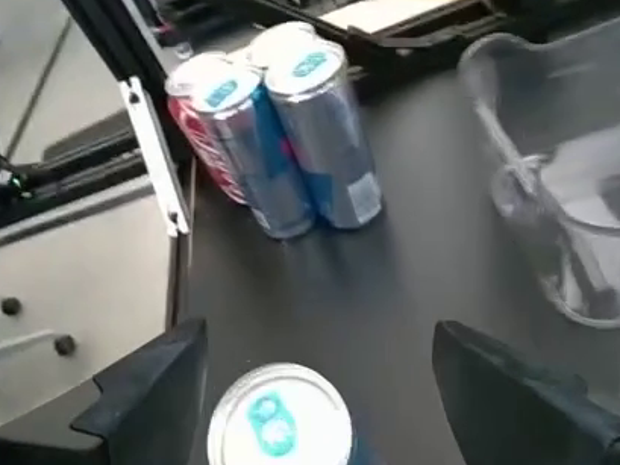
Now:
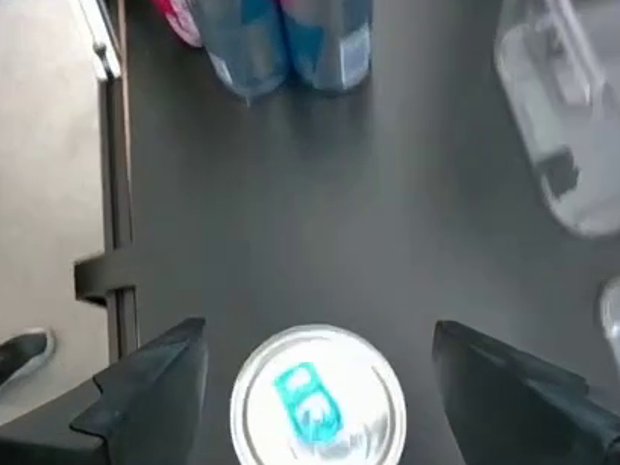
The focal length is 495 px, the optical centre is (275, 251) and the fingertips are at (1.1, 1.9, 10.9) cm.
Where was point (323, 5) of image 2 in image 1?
[327, 157]
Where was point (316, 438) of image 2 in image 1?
[277, 456]
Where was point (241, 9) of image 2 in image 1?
[266, 167]
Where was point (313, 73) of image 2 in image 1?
[332, 214]
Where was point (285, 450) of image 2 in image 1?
out of view
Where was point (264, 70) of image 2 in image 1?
[295, 215]
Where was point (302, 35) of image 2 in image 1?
[318, 184]
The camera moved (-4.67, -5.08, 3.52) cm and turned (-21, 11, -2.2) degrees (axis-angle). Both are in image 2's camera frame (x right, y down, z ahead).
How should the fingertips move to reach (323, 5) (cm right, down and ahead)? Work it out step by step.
Same point in image 1: (327, 157)
Lens distortion: small
Corrected for the turn = (327, 157) rotated by (21, -11, 2.2) degrees = (239, -55)
Shift in x = 239 − 323 = -84 px
Pixels from centre = 239 − 275 = -36 px
Depth = (focal length × move right − pixels from centre × move ahead) ÷ shift = (495 × (-4.67) − (-36) × 3.52) ÷ (-84) = (-2311.65 − (-126.72)) ÷ (-84) = -2184.93 ÷ (-84) = 26.0 cm
Right of the camera ≈ 2.6 cm
Down from the camera ≈ -13.1 cm
From the fingertips = (right, down, depth) − fingertips = (2.6, -13.1, 26.0) − (1.1, 1.9, 10.9) = (1.5, -15.0, 15.1) cm
Between the fingers? no
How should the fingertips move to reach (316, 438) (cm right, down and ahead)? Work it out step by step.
Same point in image 1: (277, 456)
Lens distortion: small
Corrected for the turn = (277, 456) rotated by (21, -11, 2.2) degrees = (179, 263)
Shift in y = 263 − 438 = -175 px
Pixels from centre = 263 − 251 = 12 px
Depth = (focal length × move down − pixels from centre × move ahead) ÷ shift = (495 × (-5.08) − 12 × 3.52) ÷ (-175) = (-2514.6 − 42.24) ÷ (-175) = -2556.84 ÷ (-175) = 14.6 cm
Right of the camera = (x − centre x) × depth ÷ focal length = (316 − 275) × 14.6 ÷ 495 = 1.2 cm
Down from the camera = (y − centre y) × depth ÷ focal length = (438 − 251) × 14.6 ÷ 495 = 5.5 cm
From the fingertips = (right, down, depth) − fingertips = (1.2, 5.5, 14.6) − (1.1, 1.9, 10.9) = (0.1, 3.6, 3.7) cm
Between the fingers? no
